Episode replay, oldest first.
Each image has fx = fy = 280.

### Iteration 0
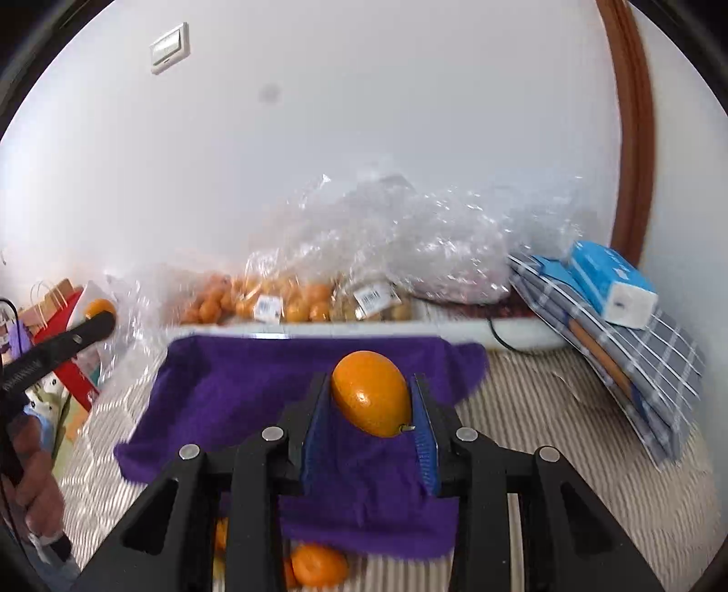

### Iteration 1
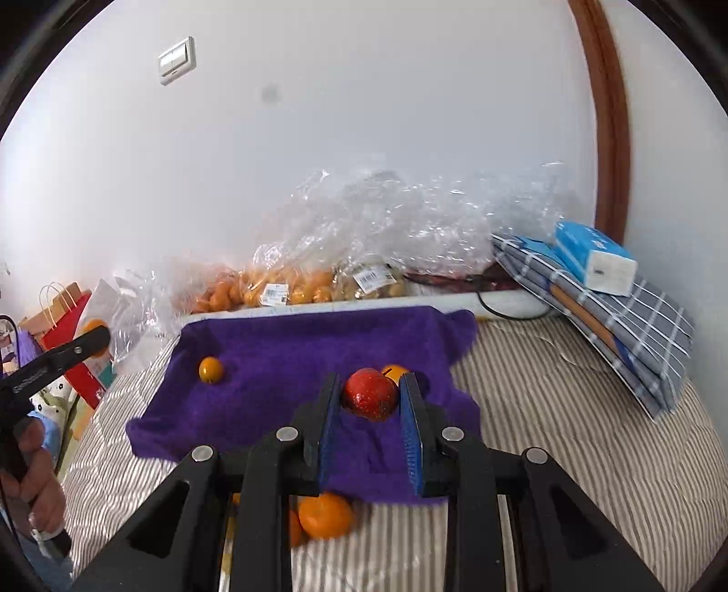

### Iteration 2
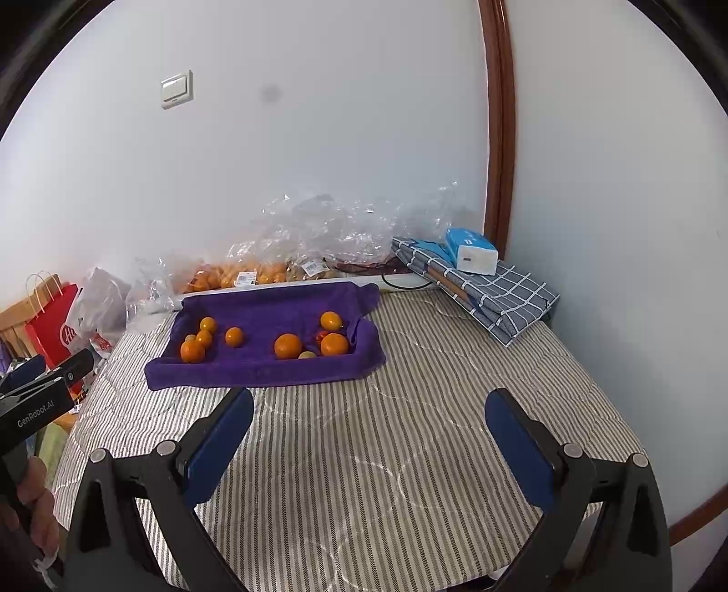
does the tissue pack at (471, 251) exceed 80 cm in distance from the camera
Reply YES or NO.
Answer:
NO
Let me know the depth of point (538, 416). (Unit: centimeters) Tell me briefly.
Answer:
29.9 cm, roughly.
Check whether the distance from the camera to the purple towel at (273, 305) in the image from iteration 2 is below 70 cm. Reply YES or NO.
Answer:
YES
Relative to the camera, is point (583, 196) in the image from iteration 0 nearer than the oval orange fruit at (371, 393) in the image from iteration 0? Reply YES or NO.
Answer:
NO
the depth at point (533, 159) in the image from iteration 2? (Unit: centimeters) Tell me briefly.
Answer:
Somewhere near 50.3 cm.
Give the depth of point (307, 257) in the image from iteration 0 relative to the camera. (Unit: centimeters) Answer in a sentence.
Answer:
That's 41.0 cm.
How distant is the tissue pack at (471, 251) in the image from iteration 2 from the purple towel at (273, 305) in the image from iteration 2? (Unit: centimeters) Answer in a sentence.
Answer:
I'd say 40.3 cm.
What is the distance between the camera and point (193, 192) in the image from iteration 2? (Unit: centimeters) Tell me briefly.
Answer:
Somewhere near 54.0 cm.
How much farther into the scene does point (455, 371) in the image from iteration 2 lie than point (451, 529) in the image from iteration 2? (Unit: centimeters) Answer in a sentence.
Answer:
It's 18.1 cm deeper.
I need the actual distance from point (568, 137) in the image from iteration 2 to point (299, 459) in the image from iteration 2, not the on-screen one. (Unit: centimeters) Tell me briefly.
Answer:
Somewhere around 70.4 cm.
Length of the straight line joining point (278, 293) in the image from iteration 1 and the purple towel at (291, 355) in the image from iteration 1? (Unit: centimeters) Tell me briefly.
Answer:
About 13.0 cm.
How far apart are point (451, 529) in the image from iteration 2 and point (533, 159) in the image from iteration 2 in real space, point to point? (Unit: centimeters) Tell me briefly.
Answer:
70.9 cm or so.
